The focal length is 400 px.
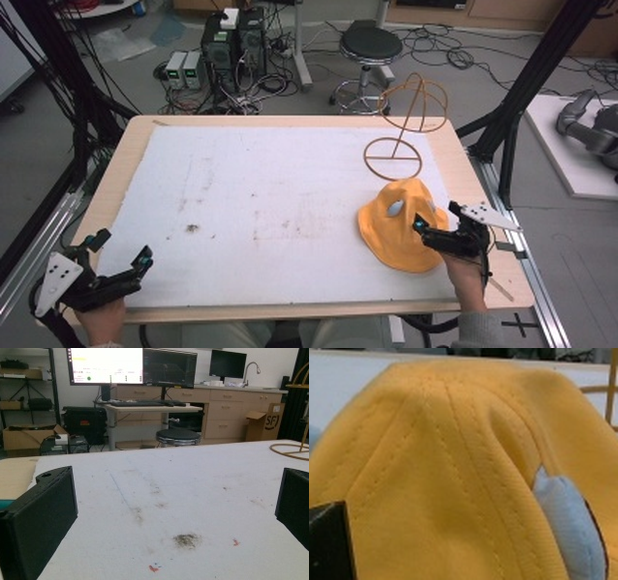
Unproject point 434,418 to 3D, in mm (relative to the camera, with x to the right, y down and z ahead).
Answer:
(-7, -12, 105)

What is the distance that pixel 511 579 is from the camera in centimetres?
10.1

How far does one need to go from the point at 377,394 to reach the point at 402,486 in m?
0.025

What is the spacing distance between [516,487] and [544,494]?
0.039 ft

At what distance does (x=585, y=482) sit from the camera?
146 millimetres

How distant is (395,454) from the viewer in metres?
0.107

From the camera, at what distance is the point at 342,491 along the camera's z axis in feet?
0.312

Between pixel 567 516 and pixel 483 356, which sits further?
pixel 483 356

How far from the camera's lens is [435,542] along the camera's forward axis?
107 mm

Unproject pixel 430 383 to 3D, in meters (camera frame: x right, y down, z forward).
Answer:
(-0.008, -0.021, 0.110)

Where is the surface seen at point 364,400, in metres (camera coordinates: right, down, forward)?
(-0.026, -0.017, 0.109)

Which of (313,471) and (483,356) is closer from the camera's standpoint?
(313,471)

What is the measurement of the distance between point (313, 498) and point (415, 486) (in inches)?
1.00

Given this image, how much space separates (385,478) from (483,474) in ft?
0.086

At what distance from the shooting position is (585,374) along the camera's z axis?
0.407 meters

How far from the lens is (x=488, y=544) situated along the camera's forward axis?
0.338 ft

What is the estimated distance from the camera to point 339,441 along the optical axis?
10.7 cm

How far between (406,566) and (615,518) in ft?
0.264

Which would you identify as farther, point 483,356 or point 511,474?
point 483,356

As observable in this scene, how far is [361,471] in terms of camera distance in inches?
4.09
